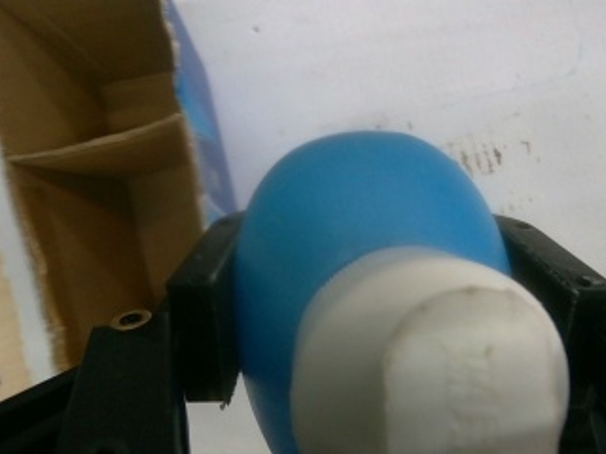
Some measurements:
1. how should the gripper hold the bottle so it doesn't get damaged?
firmly but without squashing it
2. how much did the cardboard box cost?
i can't tell the price of the box from a photo.
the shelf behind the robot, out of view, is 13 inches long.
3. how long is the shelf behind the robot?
13 inches
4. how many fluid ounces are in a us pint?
16 fluid ounces
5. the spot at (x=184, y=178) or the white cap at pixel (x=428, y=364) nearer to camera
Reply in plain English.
The white cap at pixel (x=428, y=364), by the look of it.
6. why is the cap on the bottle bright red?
it isn't, the cap is white
